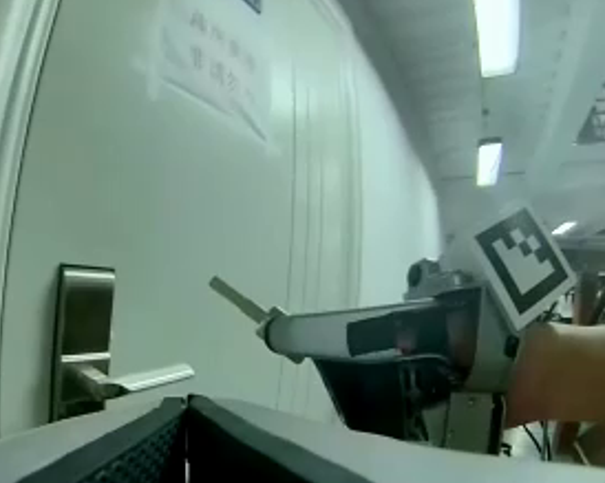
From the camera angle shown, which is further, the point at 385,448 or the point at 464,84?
the point at 464,84

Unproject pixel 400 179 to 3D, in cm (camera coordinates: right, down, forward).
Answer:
(53.9, -32.7, 189.4)

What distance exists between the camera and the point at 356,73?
130.6cm

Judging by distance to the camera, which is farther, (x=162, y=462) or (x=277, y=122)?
(x=277, y=122)

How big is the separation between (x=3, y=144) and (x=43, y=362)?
0.779 feet

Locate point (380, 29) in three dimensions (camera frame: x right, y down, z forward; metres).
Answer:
(0.532, -1.215, 1.870)

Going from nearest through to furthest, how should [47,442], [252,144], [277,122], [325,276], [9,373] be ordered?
[47,442]
[9,373]
[252,144]
[277,122]
[325,276]

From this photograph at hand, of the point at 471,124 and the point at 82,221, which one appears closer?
the point at 82,221

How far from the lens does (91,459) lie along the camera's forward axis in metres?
0.055

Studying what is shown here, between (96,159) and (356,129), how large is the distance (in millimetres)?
950

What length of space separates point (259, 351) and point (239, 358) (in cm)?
6.2

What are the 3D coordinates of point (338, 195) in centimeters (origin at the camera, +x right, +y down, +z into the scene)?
(10.8, -13.3, 101.0)

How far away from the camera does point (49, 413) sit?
267 millimetres

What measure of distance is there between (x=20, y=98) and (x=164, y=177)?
216mm

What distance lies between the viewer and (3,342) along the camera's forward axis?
8.95 inches

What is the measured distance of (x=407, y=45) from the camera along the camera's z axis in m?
2.003

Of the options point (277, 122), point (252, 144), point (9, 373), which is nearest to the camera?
point (9, 373)

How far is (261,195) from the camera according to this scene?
64.4 cm

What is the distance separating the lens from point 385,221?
60.39 inches

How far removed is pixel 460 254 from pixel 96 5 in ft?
1.567

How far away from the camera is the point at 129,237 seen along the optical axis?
1.217 ft

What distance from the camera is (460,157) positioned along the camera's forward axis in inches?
136.08

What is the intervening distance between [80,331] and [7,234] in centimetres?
13.4
